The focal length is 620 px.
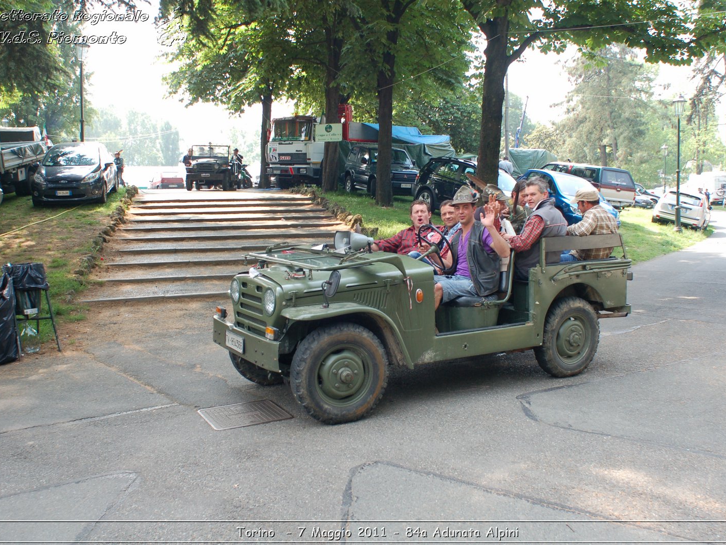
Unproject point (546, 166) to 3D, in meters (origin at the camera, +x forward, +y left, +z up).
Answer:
(26.39, -7.84, 4.53)

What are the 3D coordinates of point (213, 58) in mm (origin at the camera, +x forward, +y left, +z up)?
(25988, 6202, 8851)

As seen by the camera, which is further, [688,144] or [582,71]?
[688,144]

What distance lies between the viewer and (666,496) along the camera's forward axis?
3.80 metres

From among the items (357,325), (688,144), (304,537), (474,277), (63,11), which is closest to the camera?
(304,537)

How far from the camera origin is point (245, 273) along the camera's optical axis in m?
5.80

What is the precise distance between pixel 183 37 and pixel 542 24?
15.4m

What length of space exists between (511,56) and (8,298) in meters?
11.5

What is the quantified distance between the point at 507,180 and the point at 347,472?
52.0 feet

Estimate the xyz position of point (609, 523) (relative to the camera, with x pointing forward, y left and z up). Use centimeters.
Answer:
(350, -140, -142)

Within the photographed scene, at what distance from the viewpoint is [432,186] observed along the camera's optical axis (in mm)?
18985

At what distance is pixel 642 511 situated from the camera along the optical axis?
11.9 feet

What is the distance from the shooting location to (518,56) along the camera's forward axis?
1427 cm

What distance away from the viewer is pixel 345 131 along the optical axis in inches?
914

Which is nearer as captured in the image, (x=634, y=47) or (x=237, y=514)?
(x=237, y=514)

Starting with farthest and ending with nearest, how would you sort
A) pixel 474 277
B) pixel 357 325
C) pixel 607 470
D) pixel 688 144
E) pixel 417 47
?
pixel 688 144, pixel 417 47, pixel 474 277, pixel 357 325, pixel 607 470

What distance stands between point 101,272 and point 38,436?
6.80m

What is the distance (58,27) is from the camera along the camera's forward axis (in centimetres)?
2898

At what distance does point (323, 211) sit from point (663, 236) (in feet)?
38.8

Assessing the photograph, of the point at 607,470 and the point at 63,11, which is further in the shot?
the point at 63,11

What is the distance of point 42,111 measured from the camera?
4786 centimetres

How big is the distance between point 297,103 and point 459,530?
2993 cm

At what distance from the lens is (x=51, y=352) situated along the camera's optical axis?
770 cm
